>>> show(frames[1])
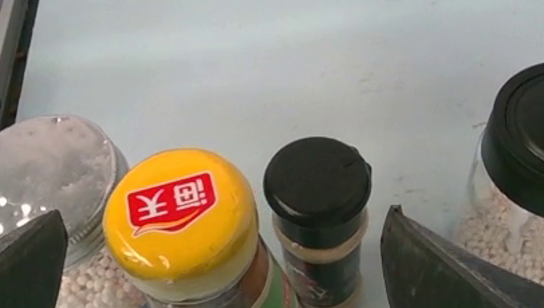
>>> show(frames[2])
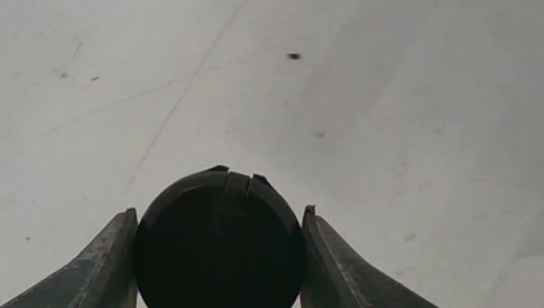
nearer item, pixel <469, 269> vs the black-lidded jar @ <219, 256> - the black-lidded jar @ <219, 256>
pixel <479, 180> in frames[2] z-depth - 33.6 cm
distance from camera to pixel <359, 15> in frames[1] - 42.6 cm
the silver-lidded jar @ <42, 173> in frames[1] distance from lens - 18.1 cm
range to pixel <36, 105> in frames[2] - 32.2 cm
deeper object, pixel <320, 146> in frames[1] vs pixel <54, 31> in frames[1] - pixel <54, 31> in frames[1]
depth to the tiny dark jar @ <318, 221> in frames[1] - 21.3 cm
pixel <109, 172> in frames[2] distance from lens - 31.8 cm
